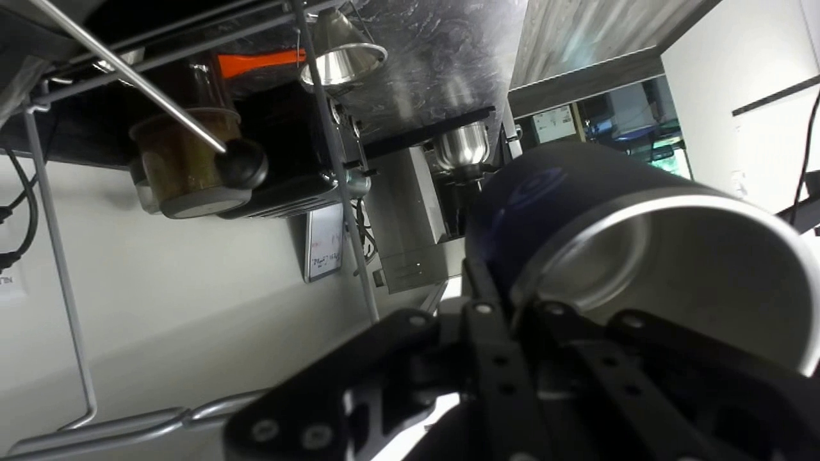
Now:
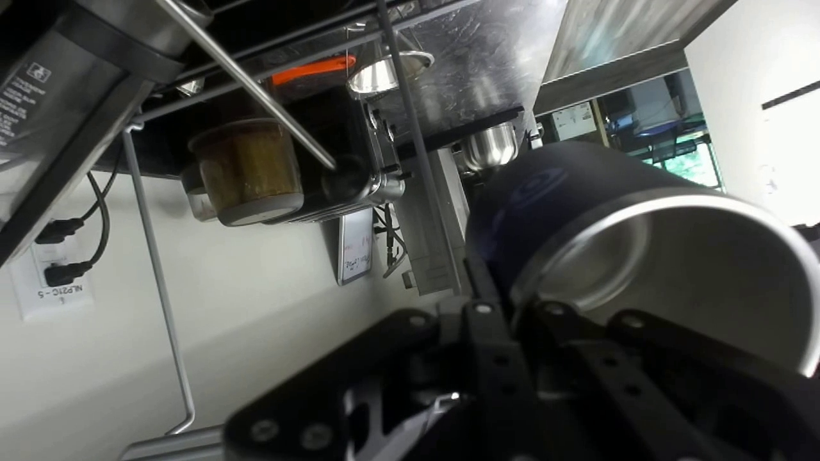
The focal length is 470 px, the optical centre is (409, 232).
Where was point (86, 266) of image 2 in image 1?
[13, 257]
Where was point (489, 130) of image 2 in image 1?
[461, 130]
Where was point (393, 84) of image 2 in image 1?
[347, 78]
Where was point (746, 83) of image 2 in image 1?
[719, 90]
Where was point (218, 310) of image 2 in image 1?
[169, 306]
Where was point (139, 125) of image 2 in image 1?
[45, 106]
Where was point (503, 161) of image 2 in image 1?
[475, 161]
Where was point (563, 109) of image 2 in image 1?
[544, 112]
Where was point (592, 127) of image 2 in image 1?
[571, 130]
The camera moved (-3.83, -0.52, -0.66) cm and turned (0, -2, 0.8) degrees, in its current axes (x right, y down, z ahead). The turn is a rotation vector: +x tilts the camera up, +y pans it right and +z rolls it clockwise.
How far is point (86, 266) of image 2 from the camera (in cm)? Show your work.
In image 1: (13, 257)
Lens distortion: small
Without the rotation = (13, 257) rotated by (0, 2, -0.8) degrees = (41, 262)
Disparity in x = 41 - 86 = -45 px
Pixels from centre = 41 - 409 = -368 px
Depth = (focal length · move right - pixels from centre · move ahead) / disparity = (470 · (-3.83) - (-368) · (-0.66)) / (-45) = (-1800.1 - 242.88) / (-45) = -2042.98 / (-45) = 45.4 cm
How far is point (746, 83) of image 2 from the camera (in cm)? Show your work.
In image 1: (719, 90)
Lens distortion: small
Without the rotation = (719, 90) rotated by (0, 2, -0.8) degrees = (741, 82)
Disparity in x = 741 - 746 = -5 px, too small to triangulate
Depth by eye ≈ 328.4 cm
